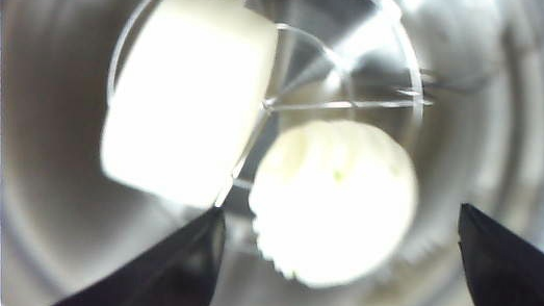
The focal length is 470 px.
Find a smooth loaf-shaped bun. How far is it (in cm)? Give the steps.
Location: (187, 110)
Opposite edges: (124, 67), (255, 126)
Size in the image = sqrt((255 - 124)^2 + (126 - 67)^2) = 144 px
Real size ≈ 4.0 cm
Depth = focal length * real size / size in the image = 470 * 4.0 / 144 = 13.1 cm
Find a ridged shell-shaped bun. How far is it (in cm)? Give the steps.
Location: (335, 202)
Opposite edges: (319, 120), (349, 282)
Size in the image = sqrt((349 - 319)^2 + (282 - 120)^2) = 165 px
Real size ≈ 5.1 cm
Depth = focal length * real size / size in the image = 470 * 5.1 / 165 = 14.5 cm
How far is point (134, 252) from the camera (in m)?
0.162
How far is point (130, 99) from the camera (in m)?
0.132
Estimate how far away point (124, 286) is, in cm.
8.3
